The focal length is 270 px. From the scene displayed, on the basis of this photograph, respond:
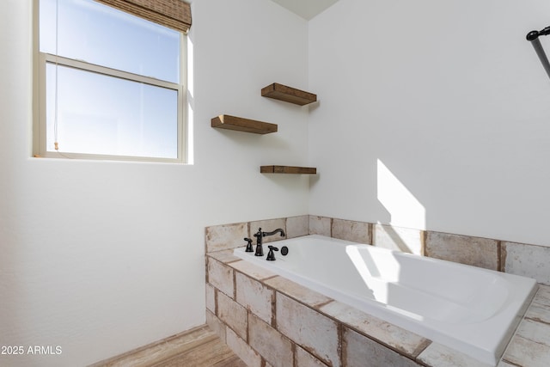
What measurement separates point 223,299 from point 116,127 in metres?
1.29

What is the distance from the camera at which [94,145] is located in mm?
1629

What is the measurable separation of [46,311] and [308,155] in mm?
2184

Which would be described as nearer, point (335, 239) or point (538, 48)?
point (538, 48)

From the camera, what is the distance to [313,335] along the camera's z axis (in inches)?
43.1

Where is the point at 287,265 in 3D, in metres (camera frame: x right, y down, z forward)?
(0.10, 0.63, 2.07)

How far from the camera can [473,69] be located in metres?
1.60

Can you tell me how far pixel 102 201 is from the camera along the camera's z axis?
5.09ft

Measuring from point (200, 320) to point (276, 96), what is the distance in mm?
1845

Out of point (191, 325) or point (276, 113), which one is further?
point (276, 113)

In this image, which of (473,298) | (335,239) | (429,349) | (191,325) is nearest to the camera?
(429,349)

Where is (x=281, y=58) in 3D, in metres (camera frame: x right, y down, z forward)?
(0.06, -1.13, 2.43)

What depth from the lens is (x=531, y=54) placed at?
142 cm

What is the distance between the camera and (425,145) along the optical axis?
181 centimetres

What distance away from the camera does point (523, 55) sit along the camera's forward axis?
144cm

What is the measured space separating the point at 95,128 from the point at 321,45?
2016 mm

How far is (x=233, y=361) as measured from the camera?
156 centimetres

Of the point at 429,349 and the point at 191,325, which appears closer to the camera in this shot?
the point at 429,349

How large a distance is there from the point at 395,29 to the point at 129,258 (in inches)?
94.6

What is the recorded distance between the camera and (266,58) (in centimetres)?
232

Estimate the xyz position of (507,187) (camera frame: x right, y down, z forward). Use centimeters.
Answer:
(129, 2, 149)

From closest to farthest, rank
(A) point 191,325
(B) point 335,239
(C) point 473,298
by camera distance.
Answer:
(C) point 473,298
(A) point 191,325
(B) point 335,239

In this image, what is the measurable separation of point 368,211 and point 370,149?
1.64ft
